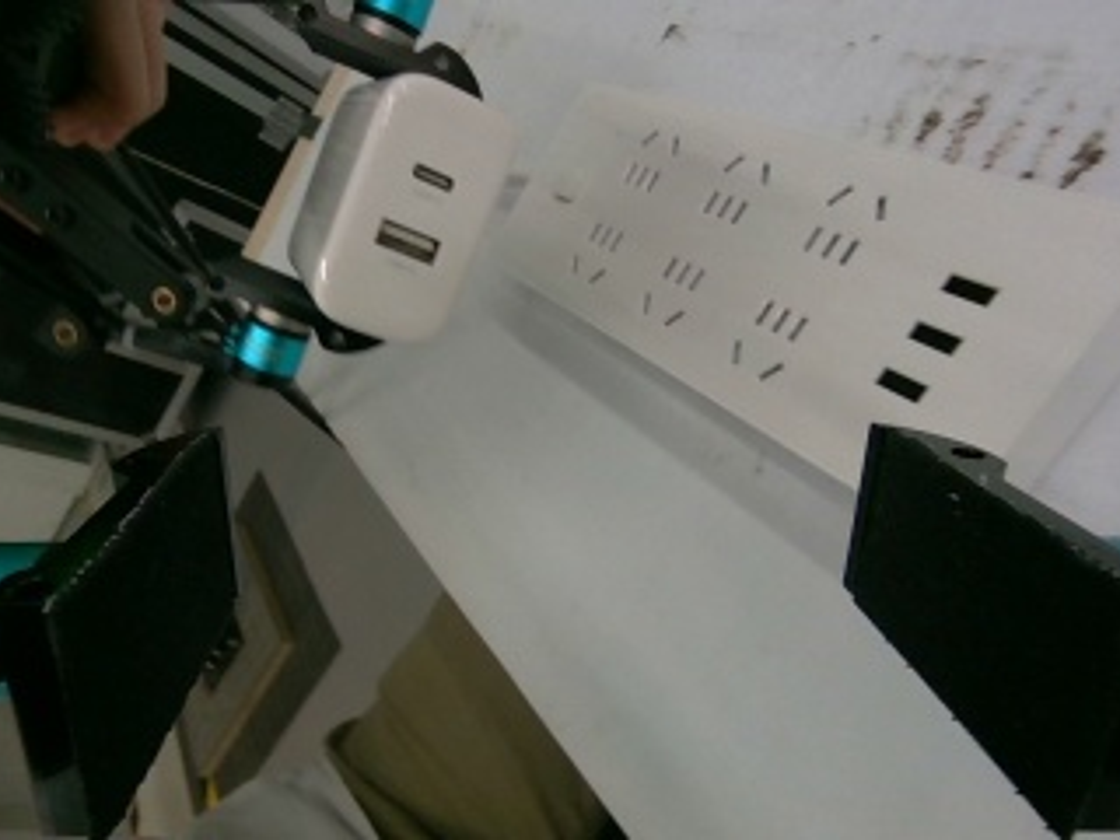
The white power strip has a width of 9.1 cm.
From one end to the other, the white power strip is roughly 21.2 cm.
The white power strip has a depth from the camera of 21.1 cm.
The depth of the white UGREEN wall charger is 13.3 cm.
